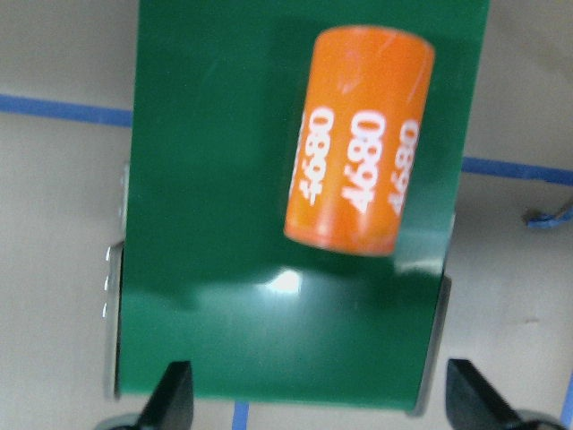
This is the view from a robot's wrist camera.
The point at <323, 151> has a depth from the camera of 16 cm.
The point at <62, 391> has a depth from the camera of 27 cm.
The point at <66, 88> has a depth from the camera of 24 cm.
